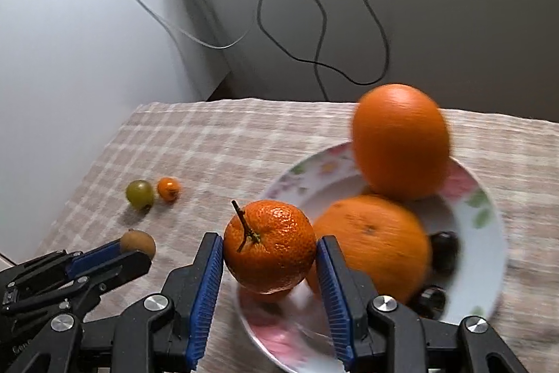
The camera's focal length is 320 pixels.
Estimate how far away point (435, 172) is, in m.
0.167
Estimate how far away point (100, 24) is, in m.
0.457
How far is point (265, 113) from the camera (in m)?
0.368
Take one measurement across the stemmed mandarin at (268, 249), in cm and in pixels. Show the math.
Actual span ≈ 3.6 cm
Endpoints: (223, 237), (312, 261)
Span in the image = √((312 − 223)² + (261 − 237)²) = 92 px
